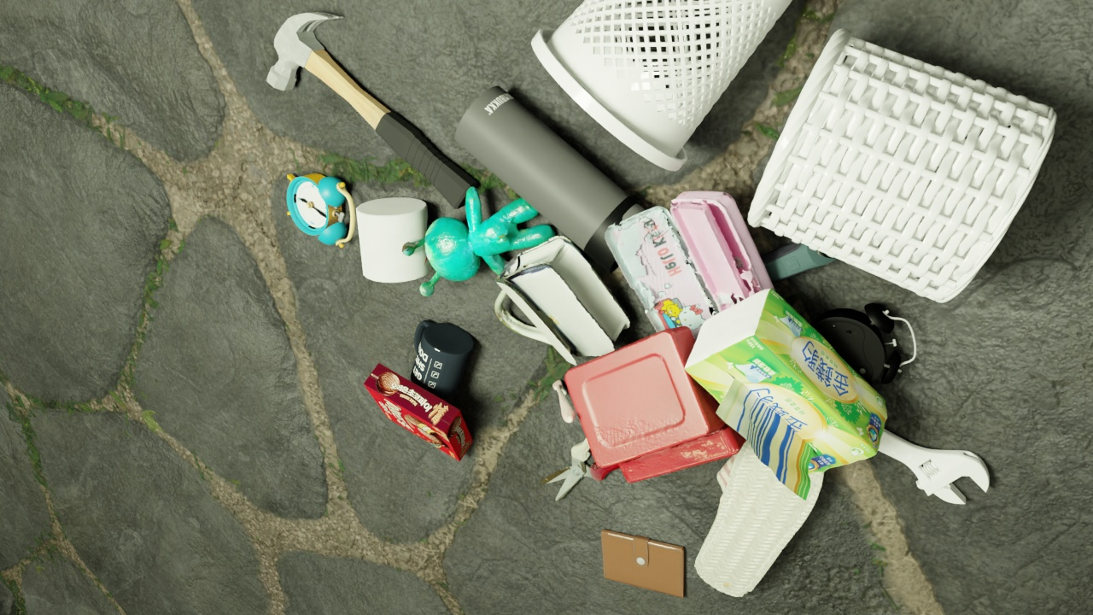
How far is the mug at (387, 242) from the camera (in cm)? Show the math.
Edges: (393, 197), (393, 283)
Physical size across the view ≈ 11.5 cm
Size in the image = 283 − 197 = 86 px
Focal length ≈ 780 px
Depth = focal length × physical size / size in the image = 780 × 11.5 / 86 = 104.3 cm
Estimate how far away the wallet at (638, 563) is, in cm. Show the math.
Edges: (601, 551), (685, 572)
Physical size across the view ≈ 12.2 cm
Size in the image = √((685 − 601)² + (572 − 551)²) = 87 px
Depth = focal length × physical size / size in the image = 780 × 12.2 / 87 = 109.4 cm
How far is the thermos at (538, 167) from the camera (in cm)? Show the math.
Edges: (456, 126), (614, 259)
Physical size across the view ≈ 24.0 cm
Size in the image = √((614 − 456)² + (259 − 126)²) = 207 px
Depth = focal length × physical size / size in the image = 780 × 24.0 / 207 = 90.4 cm
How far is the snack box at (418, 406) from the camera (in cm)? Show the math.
Edges: (366, 379), (472, 444)
Physical size across the view ≈ 17.6 cm
Size in the image = √((472 − 366)² + (444 − 379)²) = 124 px
Depth = focal length × physical size / size in the image = 780 × 17.6 / 124 = 110.7 cm
